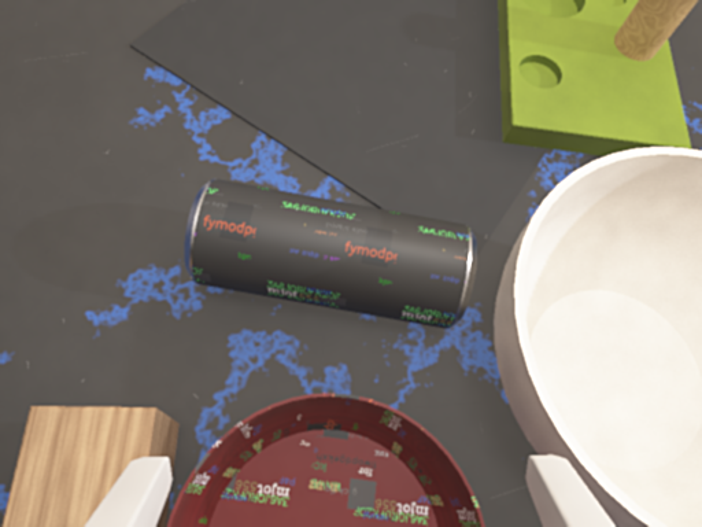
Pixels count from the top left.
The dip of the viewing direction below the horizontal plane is 65°.
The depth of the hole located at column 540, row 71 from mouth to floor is 7 mm.
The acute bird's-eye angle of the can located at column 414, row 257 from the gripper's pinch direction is 9°.
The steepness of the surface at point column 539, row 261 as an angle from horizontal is 59°.
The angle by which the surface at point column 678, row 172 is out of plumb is 3°.
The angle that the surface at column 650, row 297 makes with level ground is 45°.
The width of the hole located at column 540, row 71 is 28 mm.
